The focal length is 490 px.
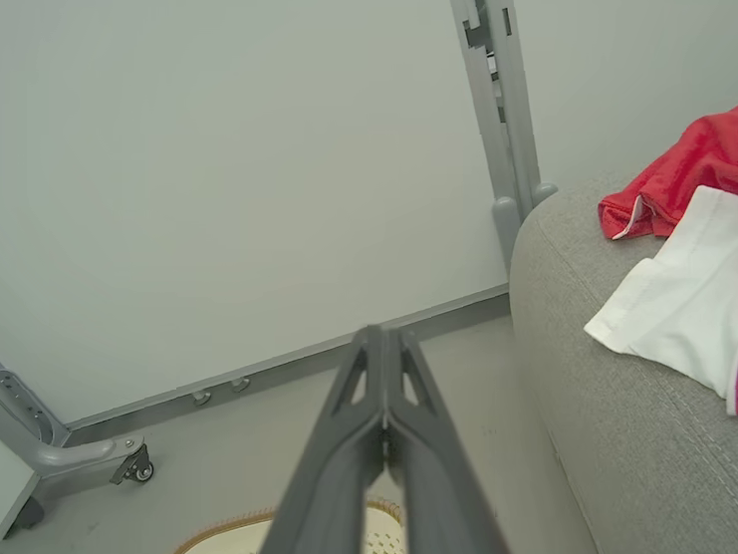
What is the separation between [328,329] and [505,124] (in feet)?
1.492

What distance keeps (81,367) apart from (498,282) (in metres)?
0.790

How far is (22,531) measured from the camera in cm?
86.6

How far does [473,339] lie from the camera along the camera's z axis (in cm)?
88.4

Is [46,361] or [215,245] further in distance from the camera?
[46,361]

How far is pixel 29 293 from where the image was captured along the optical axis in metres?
0.835

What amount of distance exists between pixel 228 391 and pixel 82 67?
25.17 inches

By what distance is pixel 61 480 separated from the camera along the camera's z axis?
0.914m

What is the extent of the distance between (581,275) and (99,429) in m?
1.009

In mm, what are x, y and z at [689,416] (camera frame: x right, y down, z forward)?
(172, 75, 256)

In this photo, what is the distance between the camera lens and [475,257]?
839mm

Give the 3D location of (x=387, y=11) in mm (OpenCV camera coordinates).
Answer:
(26, -357, 671)

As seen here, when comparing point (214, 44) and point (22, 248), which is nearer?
point (214, 44)

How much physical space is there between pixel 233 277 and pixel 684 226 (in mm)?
677

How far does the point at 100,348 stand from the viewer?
0.893 meters

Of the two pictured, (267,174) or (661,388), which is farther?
(267,174)

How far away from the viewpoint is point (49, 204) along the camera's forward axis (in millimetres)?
767

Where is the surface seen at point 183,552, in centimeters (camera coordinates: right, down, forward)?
(-20.0, 29.7, 50.9)

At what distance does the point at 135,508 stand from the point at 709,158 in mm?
925

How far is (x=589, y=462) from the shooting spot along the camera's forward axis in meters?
0.350

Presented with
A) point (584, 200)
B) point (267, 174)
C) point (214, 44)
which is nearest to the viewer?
point (584, 200)

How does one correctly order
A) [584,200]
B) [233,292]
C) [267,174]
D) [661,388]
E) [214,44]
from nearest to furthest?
1. [661,388]
2. [584,200]
3. [214,44]
4. [267,174]
5. [233,292]

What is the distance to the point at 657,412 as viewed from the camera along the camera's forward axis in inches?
10.81
